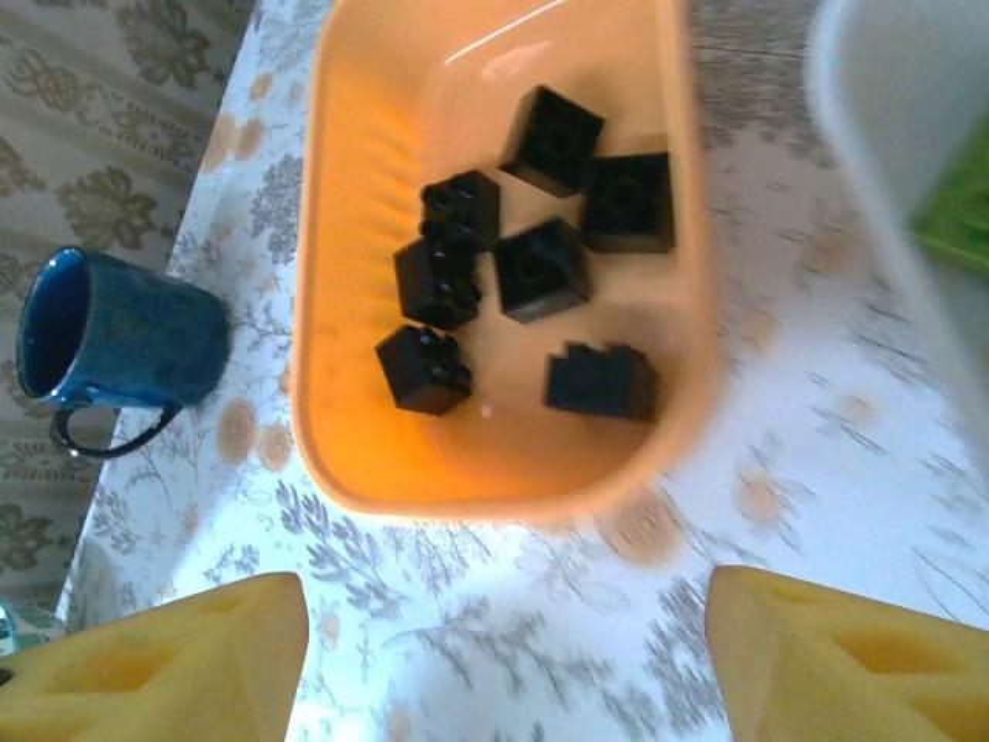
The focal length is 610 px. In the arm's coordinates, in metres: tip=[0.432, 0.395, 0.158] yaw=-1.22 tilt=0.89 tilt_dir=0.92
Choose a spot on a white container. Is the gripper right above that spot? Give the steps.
White container: at (898, 70)
Spot straight below the gripper: (726, 563)
Error right in the image ≈ 0.073 m
Error up in the image ≈ 0.135 m
Image right, in the arm's axes = (cos(yaw), sin(yaw)) = (cos(-1.22), sin(-1.22)) = (0.344, -0.939)
Image up, in the arm's axes = (-sin(yaw), cos(yaw)) = (0.939, 0.344)
Move = error right · image right + error up · image up = 0.073 · (0.344, -0.939) + 0.135 · (0.939, 0.344) = (0.152, -0.022) m
New position = tip + move = (0.432, 0.395) + (0.152, -0.022) = (0.584, 0.373) m
Distance to move = √(0.152² + (-0.022)²) = 0.154 m
Lined up (within 0.02 m)? 0.154 ≥ 0.02, so no
